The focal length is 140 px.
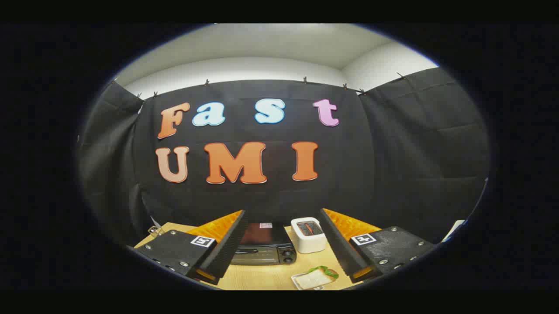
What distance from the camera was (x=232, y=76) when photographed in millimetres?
1235

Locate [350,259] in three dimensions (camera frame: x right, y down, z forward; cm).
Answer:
(4.2, 7.0, 6.2)

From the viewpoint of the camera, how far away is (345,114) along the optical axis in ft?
3.169

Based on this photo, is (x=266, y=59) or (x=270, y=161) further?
(x=266, y=59)

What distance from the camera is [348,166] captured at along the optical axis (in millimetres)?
941

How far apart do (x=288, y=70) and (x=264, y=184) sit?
60.20 inches

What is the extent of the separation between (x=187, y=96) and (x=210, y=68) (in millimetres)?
824

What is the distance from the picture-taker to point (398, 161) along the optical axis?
2.637 feet

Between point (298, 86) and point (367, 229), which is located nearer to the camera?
point (367, 229)

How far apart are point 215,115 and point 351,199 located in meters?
1.169

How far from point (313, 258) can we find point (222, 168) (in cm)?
74.1

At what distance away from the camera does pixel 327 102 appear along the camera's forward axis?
37.54 inches

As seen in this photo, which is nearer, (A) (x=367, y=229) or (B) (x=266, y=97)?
(A) (x=367, y=229)

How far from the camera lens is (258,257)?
13.82 inches

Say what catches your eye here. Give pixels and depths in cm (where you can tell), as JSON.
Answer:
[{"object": "metal clip", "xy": [153, 230]}, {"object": "white pop-up toaster", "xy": [308, 235]}, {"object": "small white plate", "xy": [298, 282]}, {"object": "wooden table", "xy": [257, 277]}, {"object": "small black toaster oven", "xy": [264, 248], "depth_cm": 37.6}]

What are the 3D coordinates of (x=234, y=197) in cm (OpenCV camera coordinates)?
(-30.2, 24.5, 82.6)

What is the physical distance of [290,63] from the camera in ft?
4.590

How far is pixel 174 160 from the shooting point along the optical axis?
77.5 centimetres
